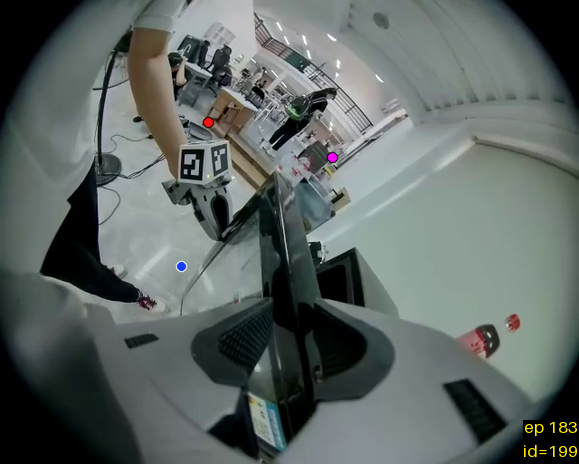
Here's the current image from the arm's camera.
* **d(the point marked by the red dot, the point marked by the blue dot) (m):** 2.5
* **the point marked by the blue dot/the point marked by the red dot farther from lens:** point marked by the red dot
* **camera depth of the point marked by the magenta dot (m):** 2.5
